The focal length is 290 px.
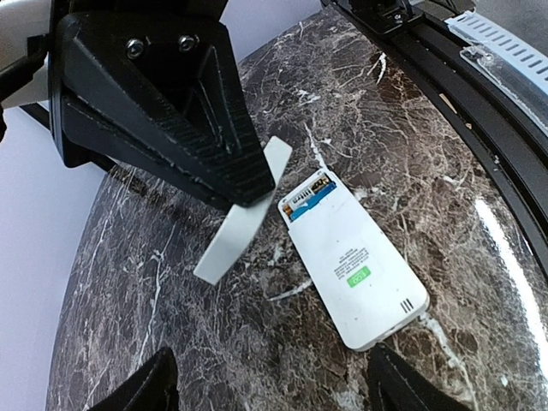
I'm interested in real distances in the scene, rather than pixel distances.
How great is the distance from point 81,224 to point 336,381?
0.72m

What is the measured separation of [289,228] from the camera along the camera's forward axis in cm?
21.9

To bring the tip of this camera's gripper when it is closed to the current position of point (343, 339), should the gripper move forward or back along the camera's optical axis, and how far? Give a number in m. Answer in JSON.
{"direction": "forward", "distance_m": 0.058}

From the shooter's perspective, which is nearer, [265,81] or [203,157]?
[203,157]

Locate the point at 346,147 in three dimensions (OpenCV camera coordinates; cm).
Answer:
(7.0, -5.2, 24.8)

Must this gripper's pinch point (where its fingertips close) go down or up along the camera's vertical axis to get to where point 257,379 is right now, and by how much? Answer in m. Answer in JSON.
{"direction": "down", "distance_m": 0.068}

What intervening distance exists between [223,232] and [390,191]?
6.15 inches

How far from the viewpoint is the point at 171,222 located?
1.186 feet

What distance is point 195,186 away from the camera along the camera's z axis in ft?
0.27

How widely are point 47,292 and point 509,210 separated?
74.7 centimetres

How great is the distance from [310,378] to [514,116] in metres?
0.23

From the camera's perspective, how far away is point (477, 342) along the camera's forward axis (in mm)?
117

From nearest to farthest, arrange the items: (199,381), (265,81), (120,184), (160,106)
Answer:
(160,106) → (199,381) → (265,81) → (120,184)

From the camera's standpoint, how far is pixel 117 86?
0.07 metres

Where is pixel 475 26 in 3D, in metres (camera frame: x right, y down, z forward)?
(0.220, -0.189, 0.214)

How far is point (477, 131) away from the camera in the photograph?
0.18 m

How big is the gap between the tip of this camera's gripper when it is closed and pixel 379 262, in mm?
96

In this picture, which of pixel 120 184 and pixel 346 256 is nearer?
pixel 346 256

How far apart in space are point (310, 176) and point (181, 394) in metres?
0.19

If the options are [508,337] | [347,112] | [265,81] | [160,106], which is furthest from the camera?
[265,81]

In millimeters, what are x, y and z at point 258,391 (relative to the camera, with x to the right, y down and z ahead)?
(-6, 130, 178)

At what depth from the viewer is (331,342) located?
169mm

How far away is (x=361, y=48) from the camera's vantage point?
0.31 metres

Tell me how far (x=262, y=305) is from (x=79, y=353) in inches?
14.02

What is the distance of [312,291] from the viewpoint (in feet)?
0.65

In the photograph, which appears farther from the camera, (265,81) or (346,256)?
(265,81)

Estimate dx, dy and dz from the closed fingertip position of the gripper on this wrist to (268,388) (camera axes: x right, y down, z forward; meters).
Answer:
(-0.001, 0.070, 0.083)
